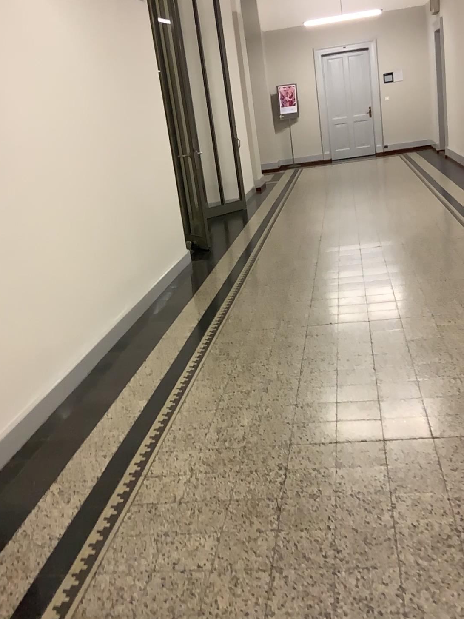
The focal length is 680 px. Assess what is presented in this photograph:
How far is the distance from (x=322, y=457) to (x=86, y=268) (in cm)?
217

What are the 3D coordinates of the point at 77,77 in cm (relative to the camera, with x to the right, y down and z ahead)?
(-104, -155, 451)

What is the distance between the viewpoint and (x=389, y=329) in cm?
419

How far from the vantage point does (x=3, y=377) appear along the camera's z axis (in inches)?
128

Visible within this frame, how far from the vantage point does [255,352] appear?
4.15 metres

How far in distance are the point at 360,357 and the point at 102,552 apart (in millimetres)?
1923

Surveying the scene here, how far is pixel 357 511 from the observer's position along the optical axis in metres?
2.43

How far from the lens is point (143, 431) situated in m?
3.33

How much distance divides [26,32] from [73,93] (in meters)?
0.65

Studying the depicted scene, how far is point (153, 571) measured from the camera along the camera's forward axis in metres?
2.28

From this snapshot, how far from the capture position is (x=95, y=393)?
12.9 feet

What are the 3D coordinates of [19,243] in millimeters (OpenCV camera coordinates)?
(-1097, -342, 3505)

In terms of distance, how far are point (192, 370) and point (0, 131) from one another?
5.52ft

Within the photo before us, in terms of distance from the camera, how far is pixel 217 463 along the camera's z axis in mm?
2917

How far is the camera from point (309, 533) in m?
2.35

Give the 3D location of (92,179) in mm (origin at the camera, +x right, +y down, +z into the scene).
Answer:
(-938, -877, 4562)

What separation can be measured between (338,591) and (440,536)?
408 millimetres
